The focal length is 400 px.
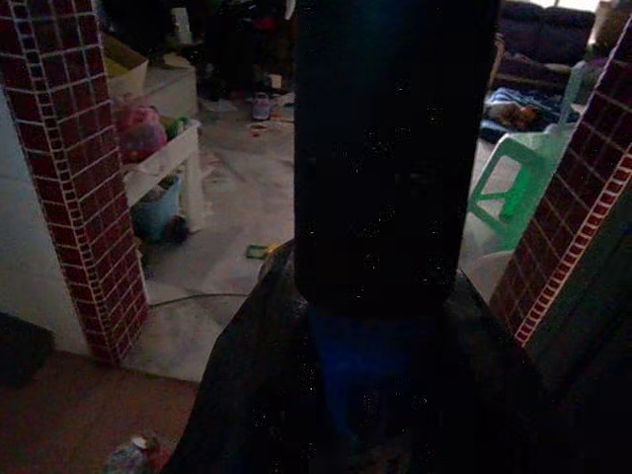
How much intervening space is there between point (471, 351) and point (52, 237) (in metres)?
0.878

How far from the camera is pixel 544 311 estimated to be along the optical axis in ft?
2.310

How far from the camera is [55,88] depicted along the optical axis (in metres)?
0.627

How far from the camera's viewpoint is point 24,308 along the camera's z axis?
91.2 centimetres

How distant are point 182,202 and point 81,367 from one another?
593 millimetres

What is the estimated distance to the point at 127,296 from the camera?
3.110 feet

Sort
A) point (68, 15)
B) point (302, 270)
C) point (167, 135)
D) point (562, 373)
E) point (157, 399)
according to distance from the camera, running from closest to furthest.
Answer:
point (302, 270)
point (68, 15)
point (562, 373)
point (157, 399)
point (167, 135)

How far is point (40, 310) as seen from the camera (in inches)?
35.50

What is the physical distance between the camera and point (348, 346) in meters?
0.063

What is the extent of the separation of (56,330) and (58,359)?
8.1 centimetres

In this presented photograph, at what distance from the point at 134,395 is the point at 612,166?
101.4 cm

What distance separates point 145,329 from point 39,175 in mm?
508

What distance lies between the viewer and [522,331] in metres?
0.745

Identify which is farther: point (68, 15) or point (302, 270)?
point (68, 15)

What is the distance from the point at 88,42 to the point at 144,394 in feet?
2.391

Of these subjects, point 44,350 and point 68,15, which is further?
point 44,350

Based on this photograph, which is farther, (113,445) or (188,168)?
(188,168)

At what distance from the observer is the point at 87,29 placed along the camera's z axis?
0.674m

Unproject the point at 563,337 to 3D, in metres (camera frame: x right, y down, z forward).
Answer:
(0.443, 0.186, 0.721)

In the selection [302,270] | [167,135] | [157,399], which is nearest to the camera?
[302,270]

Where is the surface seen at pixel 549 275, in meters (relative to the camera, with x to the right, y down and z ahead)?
(0.395, 0.070, 0.680)

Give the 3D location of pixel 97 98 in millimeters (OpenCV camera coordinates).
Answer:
(-401, -247, 728)

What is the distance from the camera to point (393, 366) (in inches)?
2.50
